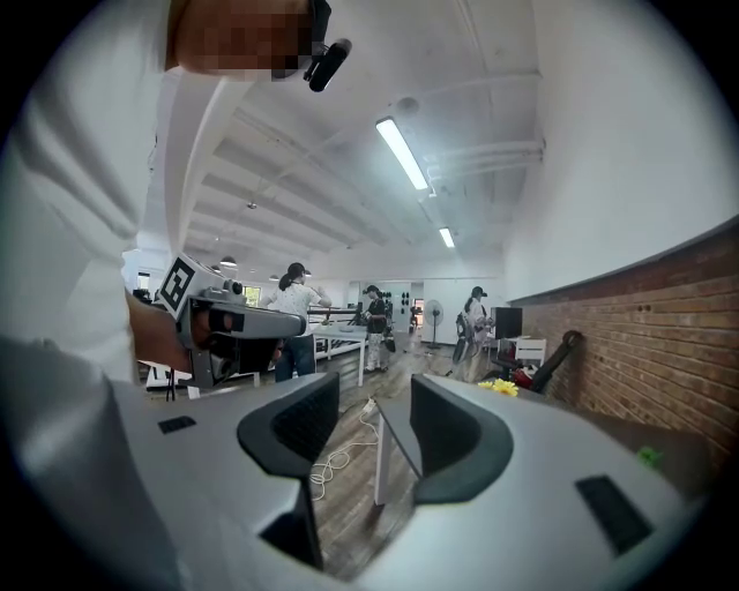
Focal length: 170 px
Estimate the camera's range to point (232, 215). In m, please. 3.84 m
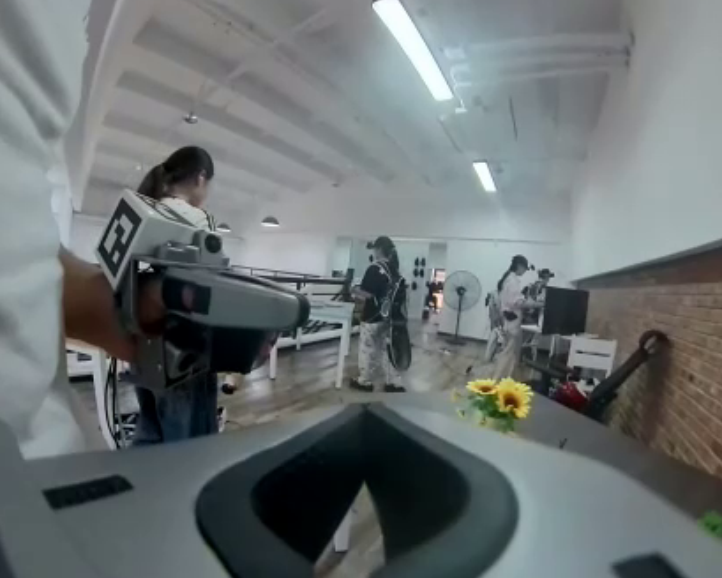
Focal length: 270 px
Estimate the camera's range to point (447, 310). In m, please. 5.51 m
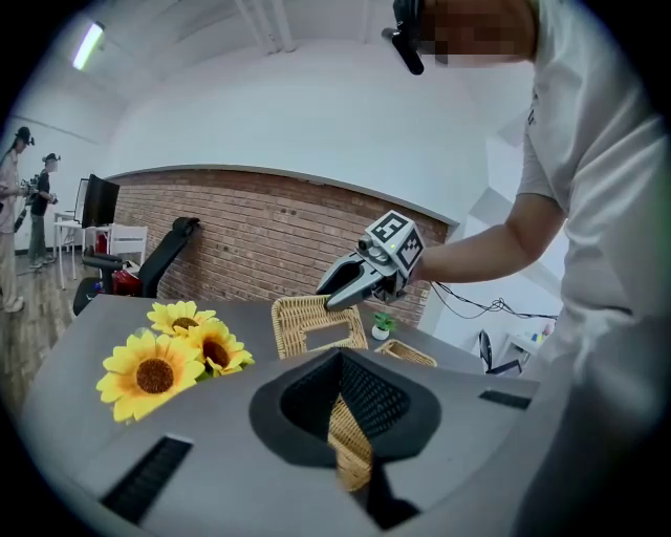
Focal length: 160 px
Estimate the camera's range to point (208, 183). In m, please. 0.99 m
